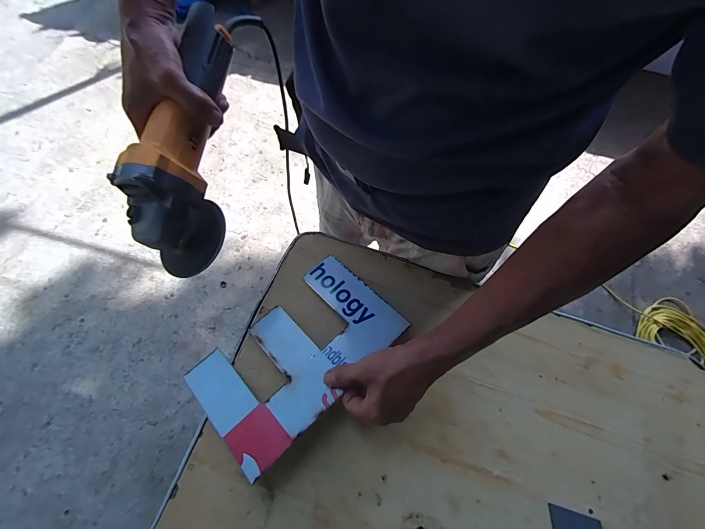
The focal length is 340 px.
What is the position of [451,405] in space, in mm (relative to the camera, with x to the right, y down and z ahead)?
(127, 181, 430)

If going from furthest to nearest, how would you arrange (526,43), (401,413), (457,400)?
1. (457,400)
2. (401,413)
3. (526,43)

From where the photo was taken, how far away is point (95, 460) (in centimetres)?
102.6

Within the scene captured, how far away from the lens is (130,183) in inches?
12.71

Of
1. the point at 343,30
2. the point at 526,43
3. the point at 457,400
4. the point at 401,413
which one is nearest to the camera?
the point at 526,43

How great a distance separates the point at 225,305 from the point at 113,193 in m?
0.741

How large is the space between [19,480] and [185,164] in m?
1.299

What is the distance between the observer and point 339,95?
10.66 inches

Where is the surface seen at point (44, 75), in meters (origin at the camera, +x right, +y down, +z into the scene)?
(-1.569, -0.963, 1.710)

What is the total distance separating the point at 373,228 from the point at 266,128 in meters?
1.373

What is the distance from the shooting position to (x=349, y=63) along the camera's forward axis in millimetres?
251

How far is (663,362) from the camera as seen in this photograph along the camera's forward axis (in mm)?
463

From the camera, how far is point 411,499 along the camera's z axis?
0.385m

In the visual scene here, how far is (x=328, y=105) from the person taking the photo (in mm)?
277

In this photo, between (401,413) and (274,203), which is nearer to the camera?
(401,413)

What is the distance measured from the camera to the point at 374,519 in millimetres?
374

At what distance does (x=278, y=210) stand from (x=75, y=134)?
1.021m

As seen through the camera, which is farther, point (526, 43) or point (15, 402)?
point (15, 402)

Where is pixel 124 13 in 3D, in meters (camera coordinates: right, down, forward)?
(-0.212, -0.234, 0.312)

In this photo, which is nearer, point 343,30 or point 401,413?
point 343,30

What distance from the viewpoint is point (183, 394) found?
1105 millimetres

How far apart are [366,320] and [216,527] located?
275mm

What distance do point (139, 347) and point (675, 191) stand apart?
137.9cm
